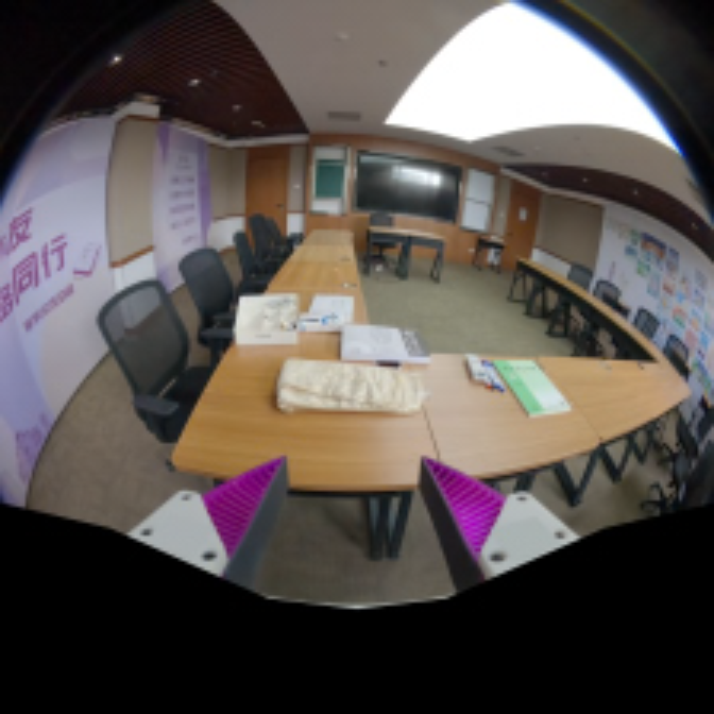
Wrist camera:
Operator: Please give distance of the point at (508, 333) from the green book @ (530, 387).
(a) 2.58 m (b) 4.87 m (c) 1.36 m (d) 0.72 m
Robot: (a)
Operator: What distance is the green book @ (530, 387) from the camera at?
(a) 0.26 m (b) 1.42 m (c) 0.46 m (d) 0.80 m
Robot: (d)
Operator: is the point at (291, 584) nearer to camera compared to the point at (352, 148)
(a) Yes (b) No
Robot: (a)
